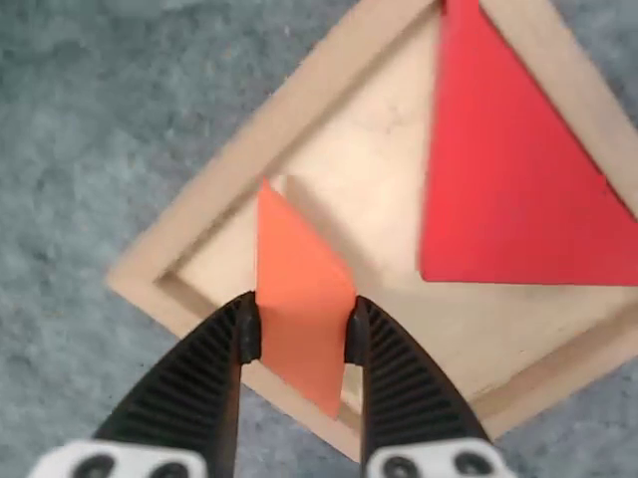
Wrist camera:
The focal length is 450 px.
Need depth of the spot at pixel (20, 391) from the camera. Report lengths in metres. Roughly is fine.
around 0.15 metres
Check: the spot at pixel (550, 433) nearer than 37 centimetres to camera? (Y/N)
Y
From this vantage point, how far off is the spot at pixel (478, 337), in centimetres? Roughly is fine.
around 14 centimetres
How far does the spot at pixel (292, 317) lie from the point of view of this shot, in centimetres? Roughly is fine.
around 12 centimetres
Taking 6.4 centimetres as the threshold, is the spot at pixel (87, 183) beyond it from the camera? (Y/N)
Y
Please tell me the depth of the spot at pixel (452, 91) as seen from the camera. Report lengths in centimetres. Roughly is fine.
around 11 centimetres
